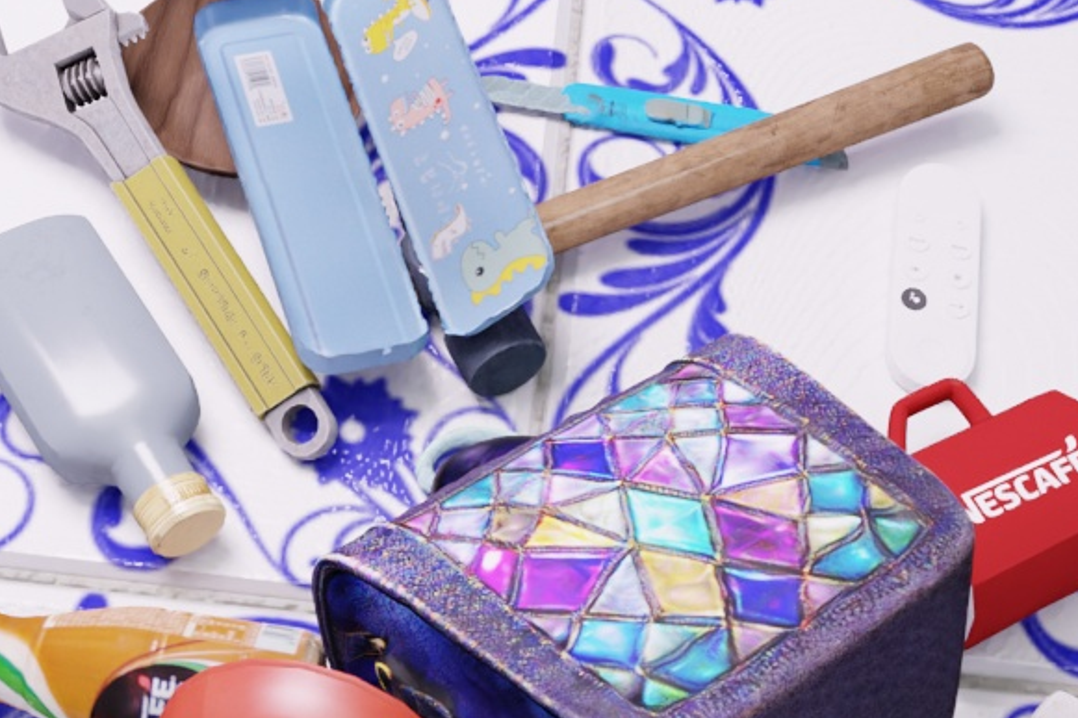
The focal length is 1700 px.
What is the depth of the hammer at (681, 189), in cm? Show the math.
Opposite edges: (461, 364), (974, 44)
Actual size across the view ≈ 29.5 cm
Apparent size = √((974 − 461)² + (364 − 44)²) = 605 px
Depth = focal length × actual size ÷ apparent size = 1700 × 29.5 ÷ 605 = 82.9 cm
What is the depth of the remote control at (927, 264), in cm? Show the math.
Opposite edges: (939, 164), (929, 385)
Actual size across the view ≈ 11.0 cm
Apparent size = √((939 − 929)² + (385 − 164)²) = 221 px
Depth = focal length × actual size ÷ apparent size = 1700 × 11.0 ÷ 221 = 84.6 cm
